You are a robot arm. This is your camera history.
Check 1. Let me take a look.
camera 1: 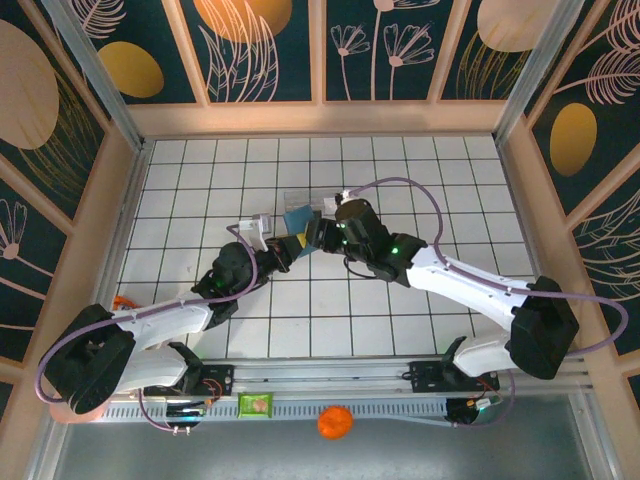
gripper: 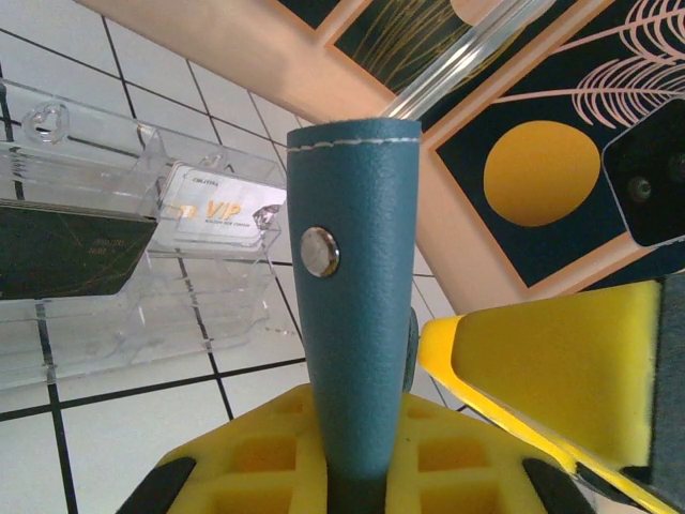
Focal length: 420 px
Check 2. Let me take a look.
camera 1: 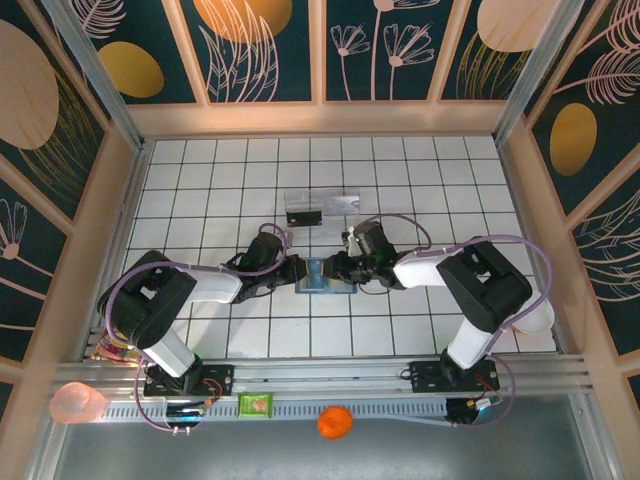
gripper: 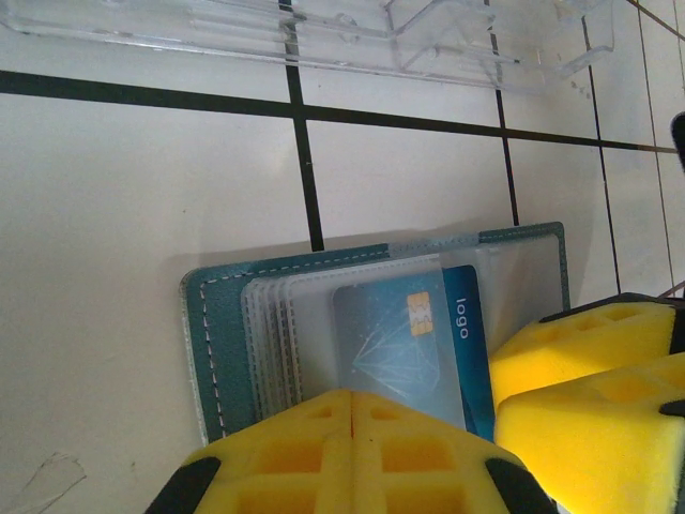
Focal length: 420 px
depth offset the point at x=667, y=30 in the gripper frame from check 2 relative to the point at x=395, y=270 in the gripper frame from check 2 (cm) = 22.2
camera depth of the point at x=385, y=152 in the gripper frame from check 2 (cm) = 12.8
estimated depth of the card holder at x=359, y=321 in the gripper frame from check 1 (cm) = 5.4
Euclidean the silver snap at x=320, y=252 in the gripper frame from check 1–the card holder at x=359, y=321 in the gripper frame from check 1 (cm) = 1.0
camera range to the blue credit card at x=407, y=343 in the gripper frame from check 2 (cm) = 11.1
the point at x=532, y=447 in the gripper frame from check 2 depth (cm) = 10.2
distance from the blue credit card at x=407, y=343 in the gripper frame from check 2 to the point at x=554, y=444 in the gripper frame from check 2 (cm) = 4.1
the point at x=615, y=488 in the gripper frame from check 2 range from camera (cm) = 8.8
